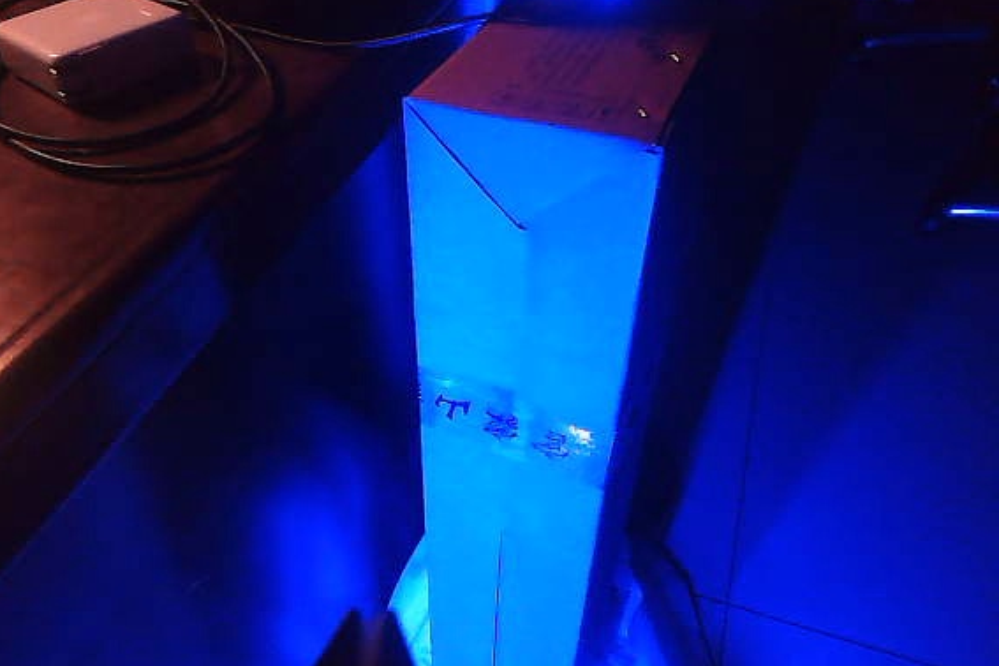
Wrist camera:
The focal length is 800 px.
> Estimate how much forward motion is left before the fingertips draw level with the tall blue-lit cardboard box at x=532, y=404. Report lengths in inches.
10.9 in
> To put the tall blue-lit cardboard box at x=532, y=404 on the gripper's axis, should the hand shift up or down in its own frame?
down
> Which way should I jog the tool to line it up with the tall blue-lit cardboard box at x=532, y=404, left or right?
right
